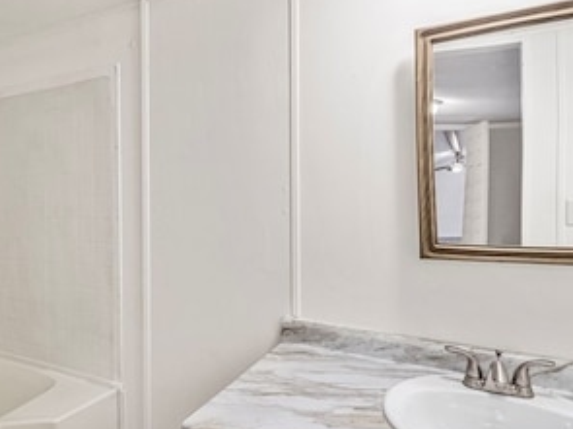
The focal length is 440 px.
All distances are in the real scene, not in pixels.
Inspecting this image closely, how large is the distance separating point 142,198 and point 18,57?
118 cm

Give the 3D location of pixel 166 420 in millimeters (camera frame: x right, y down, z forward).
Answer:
(-553, 908, 1852)

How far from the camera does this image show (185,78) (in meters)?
1.80

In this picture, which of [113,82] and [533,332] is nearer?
[533,332]

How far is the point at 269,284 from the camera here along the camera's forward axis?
1.68 metres

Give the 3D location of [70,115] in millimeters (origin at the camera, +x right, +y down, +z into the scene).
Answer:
(-1103, -500, 2032)

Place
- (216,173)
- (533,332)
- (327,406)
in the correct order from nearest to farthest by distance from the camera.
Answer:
1. (327,406)
2. (533,332)
3. (216,173)

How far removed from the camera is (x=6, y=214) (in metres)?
2.21

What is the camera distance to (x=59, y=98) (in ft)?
6.76

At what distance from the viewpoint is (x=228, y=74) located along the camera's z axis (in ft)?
5.69

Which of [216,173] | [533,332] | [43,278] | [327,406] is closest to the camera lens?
[327,406]

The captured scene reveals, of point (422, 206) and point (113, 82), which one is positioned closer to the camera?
point (422, 206)

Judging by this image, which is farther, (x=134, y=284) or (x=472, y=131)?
(x=134, y=284)

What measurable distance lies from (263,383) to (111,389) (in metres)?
1.06

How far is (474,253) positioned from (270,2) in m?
1.14

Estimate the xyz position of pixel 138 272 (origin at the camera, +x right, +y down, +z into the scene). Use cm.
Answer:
(-70, 27, 192)

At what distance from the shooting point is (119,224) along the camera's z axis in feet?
6.37

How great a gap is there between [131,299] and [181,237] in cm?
43

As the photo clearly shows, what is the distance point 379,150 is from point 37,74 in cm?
182

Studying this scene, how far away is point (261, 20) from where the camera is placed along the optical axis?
1.69 meters

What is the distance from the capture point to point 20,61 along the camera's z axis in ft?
7.13

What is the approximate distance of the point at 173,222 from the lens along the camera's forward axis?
1831 mm

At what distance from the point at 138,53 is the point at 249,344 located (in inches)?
53.7
